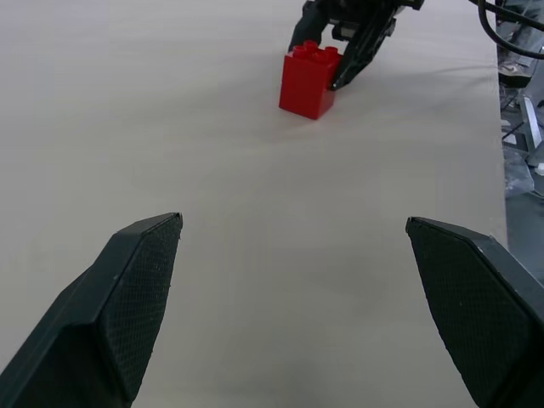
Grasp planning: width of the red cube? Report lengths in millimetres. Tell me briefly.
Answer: Somewhere near 37 millimeters.
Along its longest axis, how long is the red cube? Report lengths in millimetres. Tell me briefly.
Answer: Roughly 53 millimeters at its longest.
